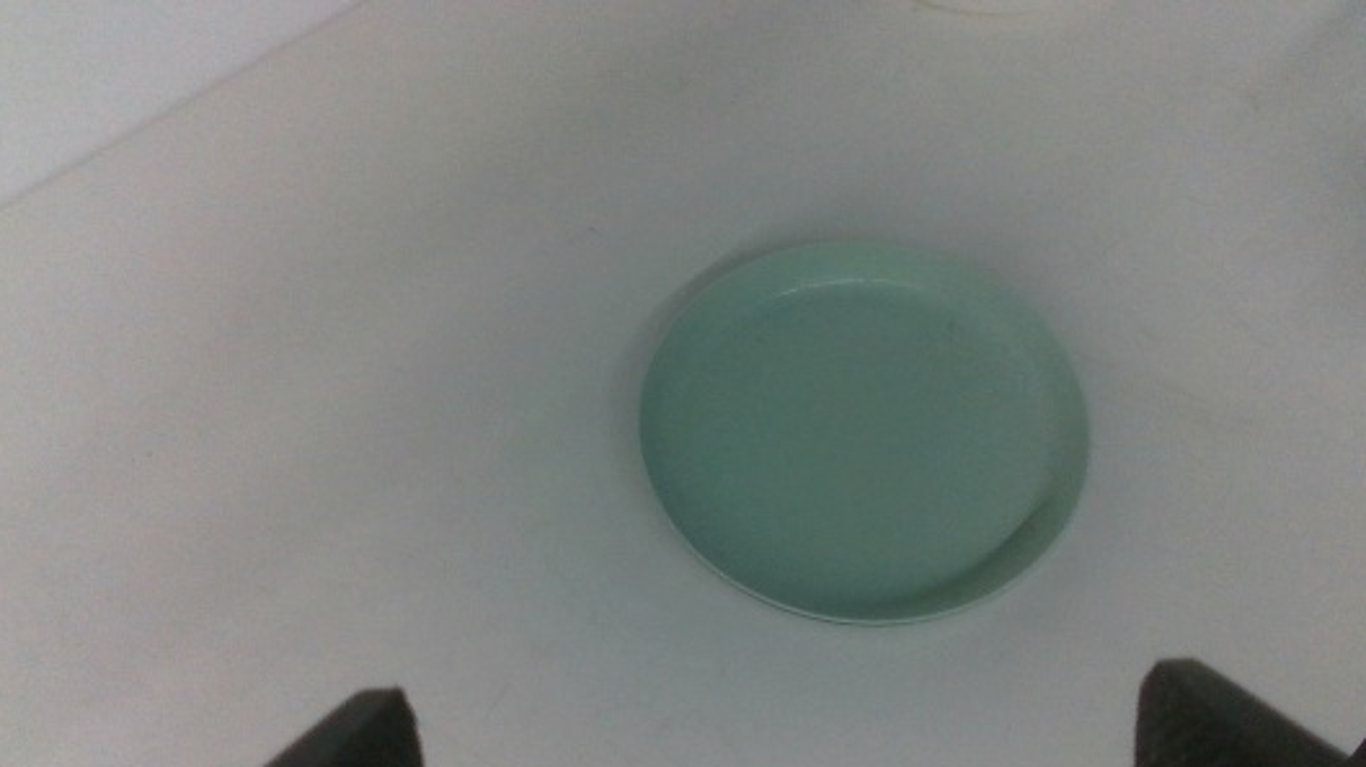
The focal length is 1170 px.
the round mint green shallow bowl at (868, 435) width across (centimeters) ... 18.6
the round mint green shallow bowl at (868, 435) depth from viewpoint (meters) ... 0.498
